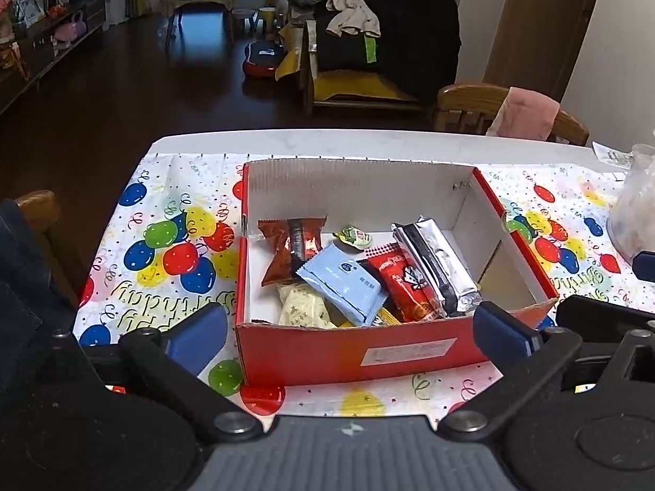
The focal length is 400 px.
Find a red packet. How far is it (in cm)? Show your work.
Location: (405, 288)
Edges: (388, 292), (419, 273)
Span in pixels = √((419 − 388)² + (292 − 273)²) = 36 px
Real span ≈ 3.7 cm
Distance = focal length × real span ÷ span in pixels = 400 × 3.7 ÷ 36 = 41.1 cm
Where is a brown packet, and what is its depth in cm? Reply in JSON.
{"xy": [292, 246], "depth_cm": 40.3}
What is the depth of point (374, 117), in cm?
225.2
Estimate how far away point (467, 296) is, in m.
0.371
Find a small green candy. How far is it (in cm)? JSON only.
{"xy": [354, 236], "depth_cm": 48.0}
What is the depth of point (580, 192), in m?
0.669
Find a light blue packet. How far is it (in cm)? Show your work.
Location: (345, 283)
Edges: (313, 256), (377, 312)
Span in pixels = √((377 − 313)² + (312 − 256)²) = 85 px
Real span ≈ 8.4 cm
Distance = focal length × real span ÷ span in pixels = 400 × 8.4 ÷ 85 = 39.5 cm
